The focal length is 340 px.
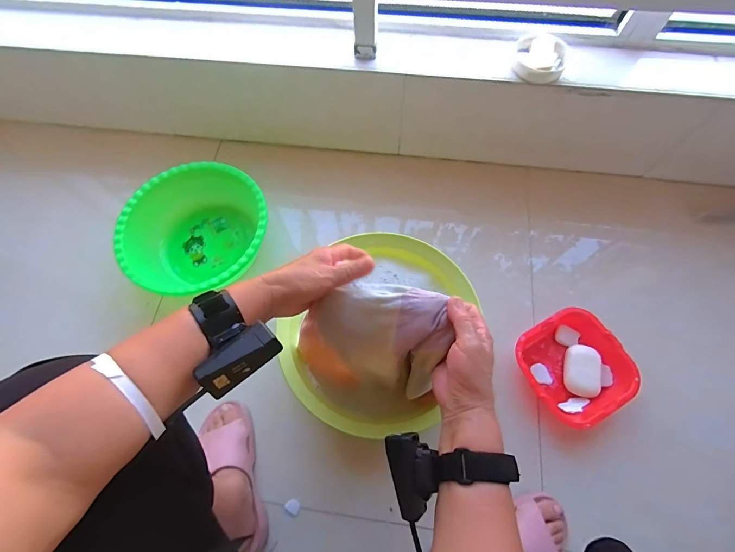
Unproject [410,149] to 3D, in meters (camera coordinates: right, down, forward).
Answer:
(0.109, -0.323, 0.866)

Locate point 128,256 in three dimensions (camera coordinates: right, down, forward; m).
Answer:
(-0.488, -0.041, 0.693)

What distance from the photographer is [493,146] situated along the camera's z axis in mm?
816

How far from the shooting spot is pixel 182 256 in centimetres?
77.8

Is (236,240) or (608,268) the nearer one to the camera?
(236,240)

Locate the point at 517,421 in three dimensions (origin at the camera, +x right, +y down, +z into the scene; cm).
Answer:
(29.3, 28.5, 66.4)

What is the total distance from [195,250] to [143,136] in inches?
17.84

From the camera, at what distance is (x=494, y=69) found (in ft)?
2.20

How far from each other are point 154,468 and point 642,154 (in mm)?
1072

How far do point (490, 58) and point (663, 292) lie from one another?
1024mm

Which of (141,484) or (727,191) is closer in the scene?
(141,484)

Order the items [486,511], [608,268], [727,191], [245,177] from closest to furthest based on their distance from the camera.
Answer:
[486,511] < [245,177] < [727,191] < [608,268]

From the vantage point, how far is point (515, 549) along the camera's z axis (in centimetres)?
26.8

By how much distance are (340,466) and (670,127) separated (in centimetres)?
96.8

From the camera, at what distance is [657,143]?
2.486 ft

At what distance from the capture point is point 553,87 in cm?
68.3

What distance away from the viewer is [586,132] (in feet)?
2.42

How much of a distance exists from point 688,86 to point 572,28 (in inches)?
9.78

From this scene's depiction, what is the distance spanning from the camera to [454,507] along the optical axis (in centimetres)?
28.8

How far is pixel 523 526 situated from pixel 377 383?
335 millimetres

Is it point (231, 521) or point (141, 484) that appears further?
point (231, 521)

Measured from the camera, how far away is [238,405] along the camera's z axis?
0.64 meters

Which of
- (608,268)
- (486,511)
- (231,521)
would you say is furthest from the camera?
(608,268)
